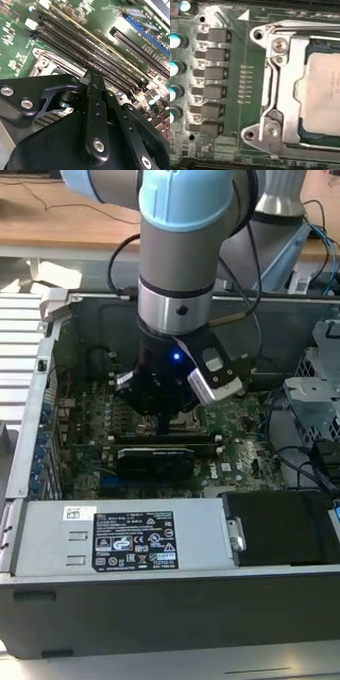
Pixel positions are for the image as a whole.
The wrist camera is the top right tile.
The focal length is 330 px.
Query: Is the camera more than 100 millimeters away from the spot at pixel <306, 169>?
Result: Yes.
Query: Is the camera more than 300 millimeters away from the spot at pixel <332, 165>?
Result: No.
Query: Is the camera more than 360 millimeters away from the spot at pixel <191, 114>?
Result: No.
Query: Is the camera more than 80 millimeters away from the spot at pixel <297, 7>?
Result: Yes.
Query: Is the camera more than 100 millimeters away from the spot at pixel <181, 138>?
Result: Yes.
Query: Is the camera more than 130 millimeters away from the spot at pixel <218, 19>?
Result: Yes.
